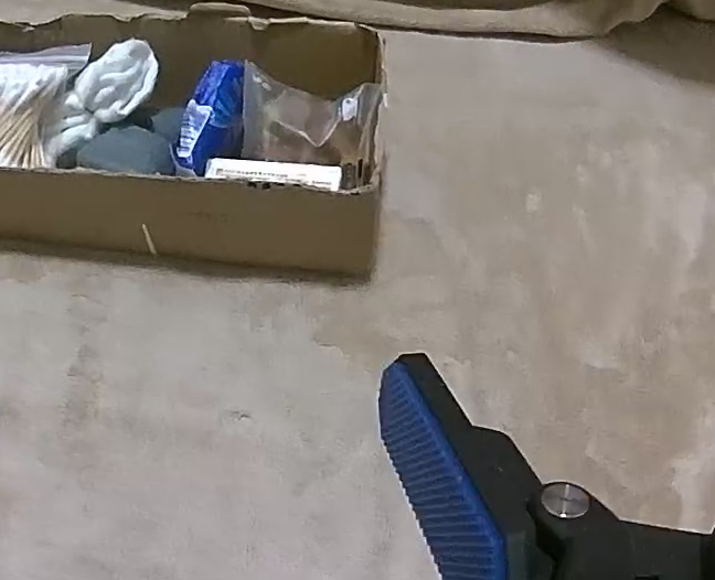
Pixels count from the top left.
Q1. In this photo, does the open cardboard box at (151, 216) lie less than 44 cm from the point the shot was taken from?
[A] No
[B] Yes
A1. B

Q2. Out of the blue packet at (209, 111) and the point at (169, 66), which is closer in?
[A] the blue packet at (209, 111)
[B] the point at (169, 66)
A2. A

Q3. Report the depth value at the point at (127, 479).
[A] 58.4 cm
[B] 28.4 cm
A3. B

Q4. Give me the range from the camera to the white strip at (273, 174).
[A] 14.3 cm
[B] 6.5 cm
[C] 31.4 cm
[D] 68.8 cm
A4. C

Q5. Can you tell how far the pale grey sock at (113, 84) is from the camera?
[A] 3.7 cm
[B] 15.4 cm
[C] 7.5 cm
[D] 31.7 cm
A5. D

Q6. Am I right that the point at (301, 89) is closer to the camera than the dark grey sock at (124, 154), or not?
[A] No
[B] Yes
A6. A

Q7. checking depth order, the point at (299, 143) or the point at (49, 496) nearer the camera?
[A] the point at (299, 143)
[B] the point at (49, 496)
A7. B

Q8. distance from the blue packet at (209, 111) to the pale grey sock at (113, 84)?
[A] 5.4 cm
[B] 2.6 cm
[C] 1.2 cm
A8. A

